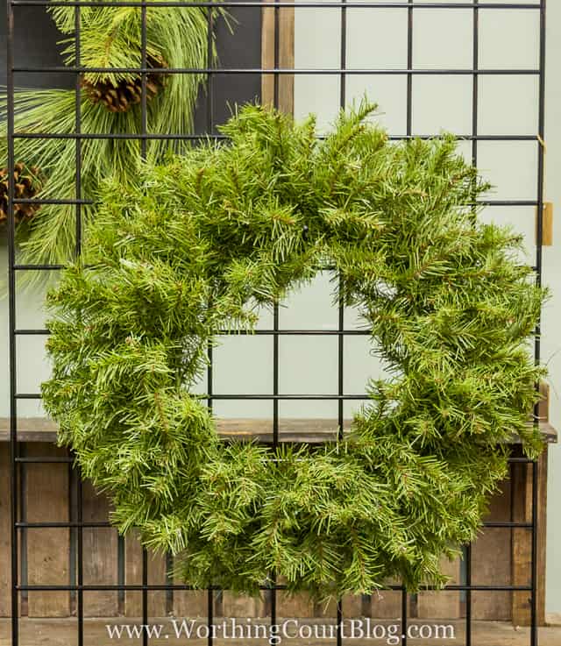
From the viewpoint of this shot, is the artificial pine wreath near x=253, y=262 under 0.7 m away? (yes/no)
No
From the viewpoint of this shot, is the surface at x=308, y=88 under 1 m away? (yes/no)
No
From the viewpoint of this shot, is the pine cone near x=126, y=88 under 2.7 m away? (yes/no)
Yes
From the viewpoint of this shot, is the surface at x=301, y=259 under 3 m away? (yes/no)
Yes
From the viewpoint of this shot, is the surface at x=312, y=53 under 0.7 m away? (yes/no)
No
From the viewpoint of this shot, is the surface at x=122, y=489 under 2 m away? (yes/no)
Yes
